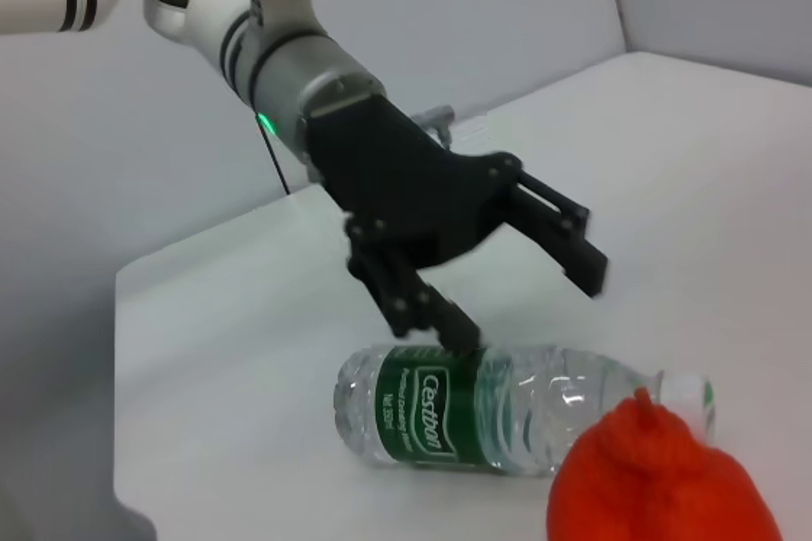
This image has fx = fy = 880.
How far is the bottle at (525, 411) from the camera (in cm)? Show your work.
Physical span ≈ 17.7 cm
Edge pixels: (335, 411), (714, 411)
Span in pixels = 714 - 335 = 379 px
Distance = focal length × physical span / span in pixels = 880 × 17.7 / 379 = 41.1 cm
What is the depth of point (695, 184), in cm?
63.2
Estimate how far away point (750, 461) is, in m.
0.384
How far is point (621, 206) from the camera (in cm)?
64.1
